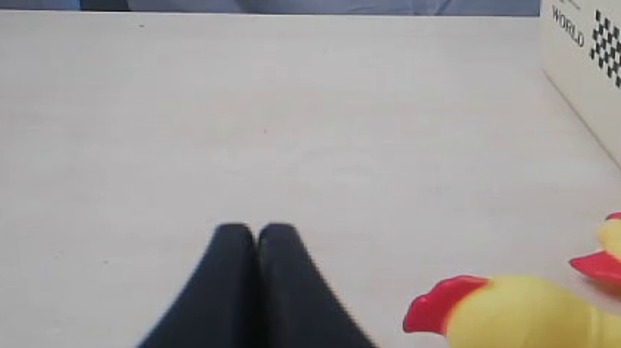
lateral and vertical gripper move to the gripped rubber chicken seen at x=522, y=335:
4.2 in right, 5.0 in down
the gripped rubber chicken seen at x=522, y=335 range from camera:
11.6 in
